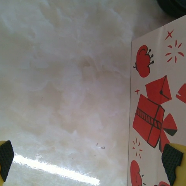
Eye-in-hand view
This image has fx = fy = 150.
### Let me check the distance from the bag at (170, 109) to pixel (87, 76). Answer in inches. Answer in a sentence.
The real-world distance between the bag at (170, 109) and pixel (87, 76) is approximately 3.8 in.

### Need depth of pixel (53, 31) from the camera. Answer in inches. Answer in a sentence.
The image puts pixel (53, 31) at a depth of 6.6 in.

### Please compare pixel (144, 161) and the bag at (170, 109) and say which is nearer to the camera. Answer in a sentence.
Between pixel (144, 161) and the bag at (170, 109), the lens is nearest to the bag at (170, 109).

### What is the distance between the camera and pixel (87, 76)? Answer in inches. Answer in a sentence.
Measured from the camera, pixel (87, 76) is 7.3 in away.

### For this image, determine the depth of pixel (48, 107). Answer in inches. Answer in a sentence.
Relative to the camera, pixel (48, 107) sits at a depth of 6.7 in.

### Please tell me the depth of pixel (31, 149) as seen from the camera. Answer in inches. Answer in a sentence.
The depth of pixel (31, 149) is 6.5 in.

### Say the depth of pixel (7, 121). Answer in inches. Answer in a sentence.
The distance between the lens and pixel (7, 121) is 6.1 in.

